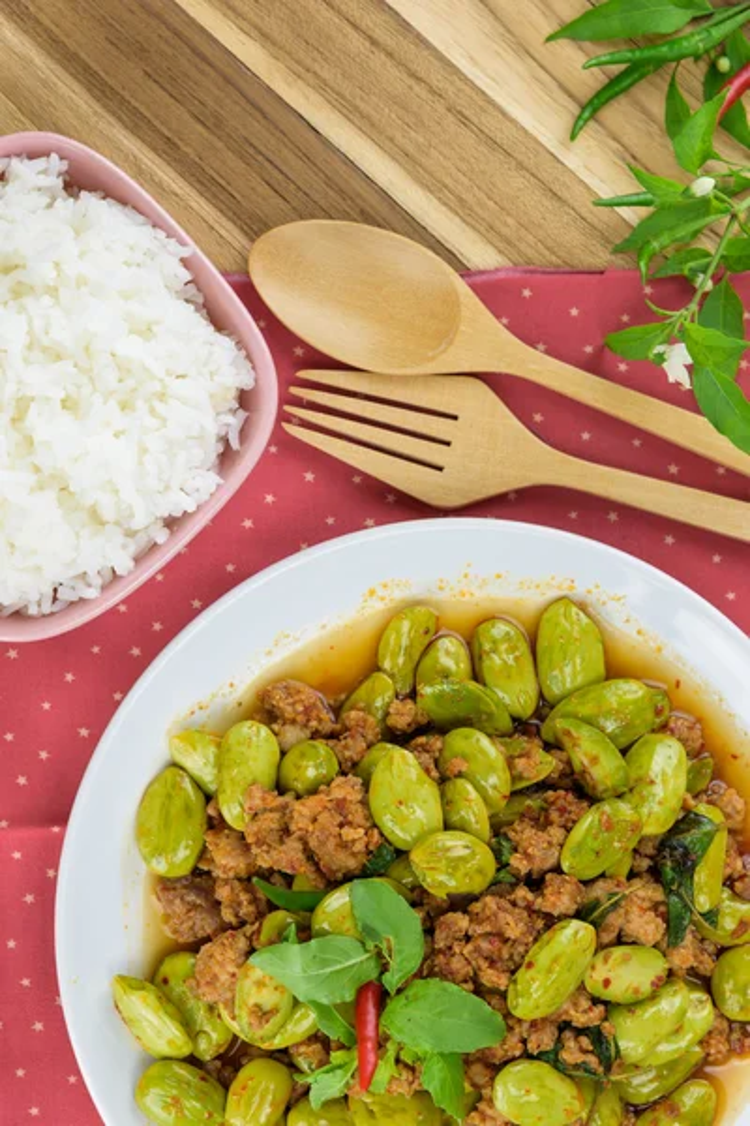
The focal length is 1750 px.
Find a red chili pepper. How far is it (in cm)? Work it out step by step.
Pixel: (368, 1031)
Edge pixels: (366, 1089), (370, 982)
Span in pixels = sqrt((370 - 366)^2 + (1089 - 982)^2) = 107 px
Real span: about 3.1 cm
Depth = focal length * real span / span in pixels = 1750 * 3.1 / 107 = 50.7 cm
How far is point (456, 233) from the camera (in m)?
0.559
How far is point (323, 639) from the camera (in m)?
0.553
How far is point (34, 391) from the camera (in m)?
0.510
